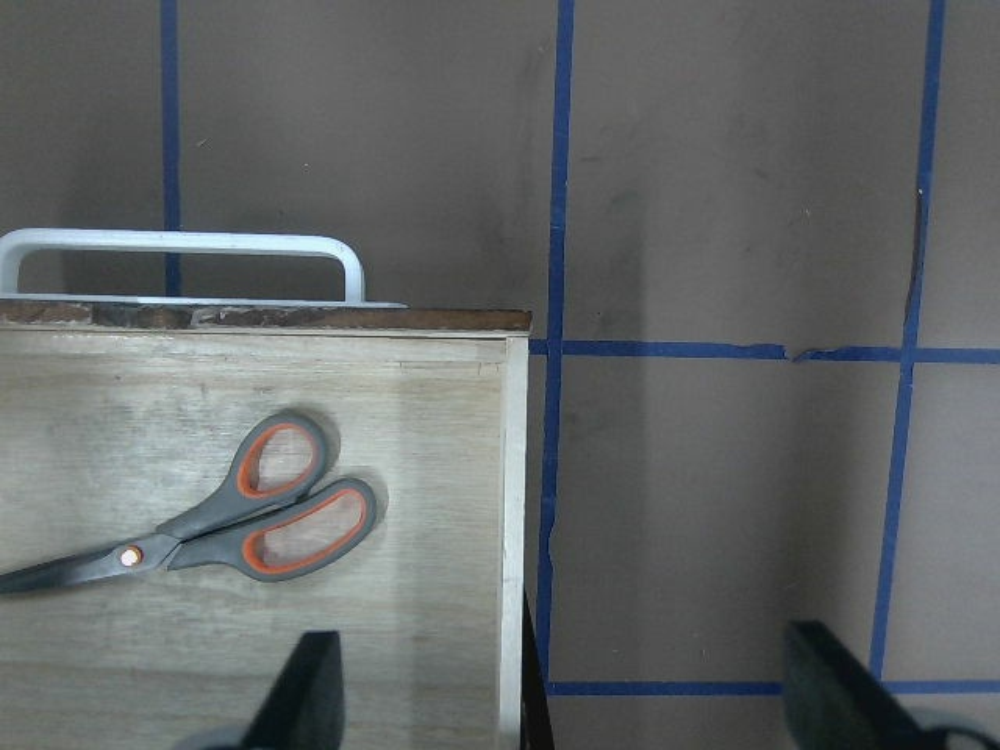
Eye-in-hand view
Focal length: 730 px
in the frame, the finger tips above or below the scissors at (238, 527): below
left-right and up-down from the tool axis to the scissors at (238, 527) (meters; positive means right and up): -0.143, -0.035
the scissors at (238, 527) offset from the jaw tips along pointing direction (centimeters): 19.0
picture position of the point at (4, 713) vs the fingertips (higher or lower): lower
